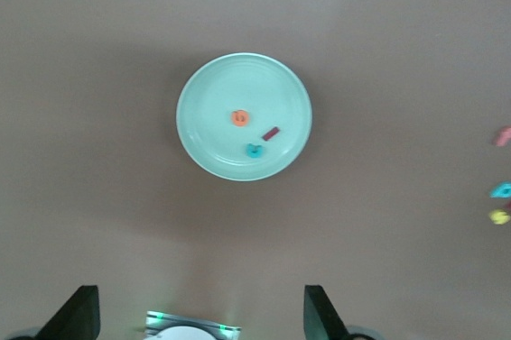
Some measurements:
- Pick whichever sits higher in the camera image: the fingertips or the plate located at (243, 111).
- The plate located at (243, 111).
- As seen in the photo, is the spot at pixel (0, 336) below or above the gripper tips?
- Below.
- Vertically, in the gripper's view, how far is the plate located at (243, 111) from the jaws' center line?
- Up by 0.105 metres.
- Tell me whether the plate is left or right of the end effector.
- Right.
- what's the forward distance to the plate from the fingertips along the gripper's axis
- Approx. 0.381 metres.
